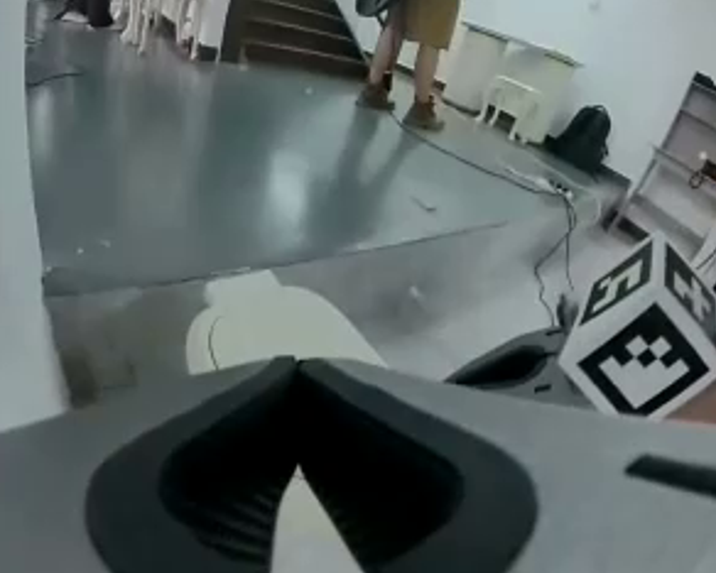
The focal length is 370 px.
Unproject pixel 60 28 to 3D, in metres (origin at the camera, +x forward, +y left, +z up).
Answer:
(1.590, 2.043, 1.672)

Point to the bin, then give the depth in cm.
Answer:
(251, 326), 46.7 cm

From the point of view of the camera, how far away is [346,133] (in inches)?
60.05

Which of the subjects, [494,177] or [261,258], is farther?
[494,177]

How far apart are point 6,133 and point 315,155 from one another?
1026mm

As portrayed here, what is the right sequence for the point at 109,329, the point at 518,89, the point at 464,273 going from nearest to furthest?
the point at 109,329 → the point at 464,273 → the point at 518,89

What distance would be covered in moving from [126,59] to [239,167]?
1253 millimetres

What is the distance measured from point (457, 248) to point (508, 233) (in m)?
0.329

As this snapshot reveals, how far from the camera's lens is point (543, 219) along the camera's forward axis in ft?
5.062

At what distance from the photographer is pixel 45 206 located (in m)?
0.573

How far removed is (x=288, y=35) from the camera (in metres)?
2.401

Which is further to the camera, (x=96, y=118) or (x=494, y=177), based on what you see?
(x=494, y=177)

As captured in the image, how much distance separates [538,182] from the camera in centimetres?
188.2

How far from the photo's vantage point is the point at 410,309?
1.244 metres

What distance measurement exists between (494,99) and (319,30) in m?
1.687

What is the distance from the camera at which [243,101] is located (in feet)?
4.732

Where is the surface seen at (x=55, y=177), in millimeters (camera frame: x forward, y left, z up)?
(640, 683, 210)

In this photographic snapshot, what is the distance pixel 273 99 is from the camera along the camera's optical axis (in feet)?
5.220
